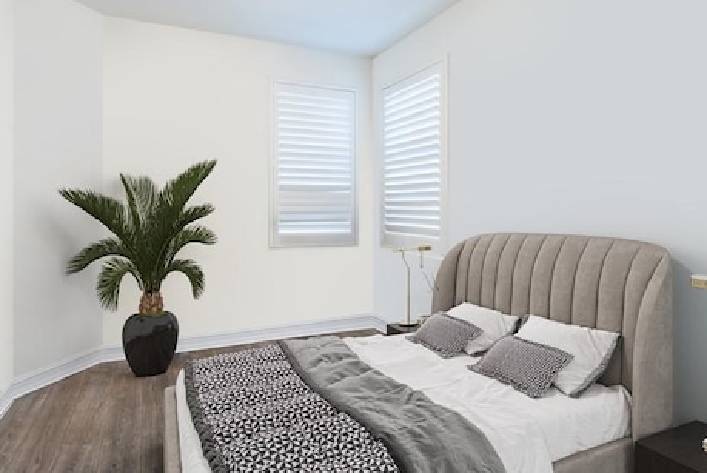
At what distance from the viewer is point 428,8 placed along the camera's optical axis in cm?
363

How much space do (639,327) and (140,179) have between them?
357cm

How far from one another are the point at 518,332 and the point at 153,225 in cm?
267

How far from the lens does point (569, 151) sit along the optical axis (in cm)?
283

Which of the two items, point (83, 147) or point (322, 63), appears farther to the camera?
point (322, 63)

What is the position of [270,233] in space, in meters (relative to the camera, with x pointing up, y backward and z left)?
(0.04, -4.44, 0.87)

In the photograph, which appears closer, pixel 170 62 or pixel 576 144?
pixel 576 144

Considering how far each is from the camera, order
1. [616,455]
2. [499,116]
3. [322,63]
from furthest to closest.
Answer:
[322,63] → [499,116] → [616,455]

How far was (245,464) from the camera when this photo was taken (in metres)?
1.46

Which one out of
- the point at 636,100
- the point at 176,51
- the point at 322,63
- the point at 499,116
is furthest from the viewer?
the point at 322,63

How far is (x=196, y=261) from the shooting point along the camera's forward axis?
4.09 m

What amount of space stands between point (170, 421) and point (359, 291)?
3144mm

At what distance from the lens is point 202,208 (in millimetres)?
3542

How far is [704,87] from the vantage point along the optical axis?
7.18ft

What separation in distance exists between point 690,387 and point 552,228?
1044mm

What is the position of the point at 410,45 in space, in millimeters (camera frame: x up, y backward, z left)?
(1840, -4169, -530)

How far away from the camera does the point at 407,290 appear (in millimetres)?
4247

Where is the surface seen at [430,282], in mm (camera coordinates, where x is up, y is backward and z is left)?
(-395, -4059, -658)

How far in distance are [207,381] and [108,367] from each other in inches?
80.1

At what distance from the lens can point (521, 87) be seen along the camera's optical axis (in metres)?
3.09

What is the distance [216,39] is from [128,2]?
90 centimetres

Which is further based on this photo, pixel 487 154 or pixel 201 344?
pixel 201 344

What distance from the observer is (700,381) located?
2319 mm
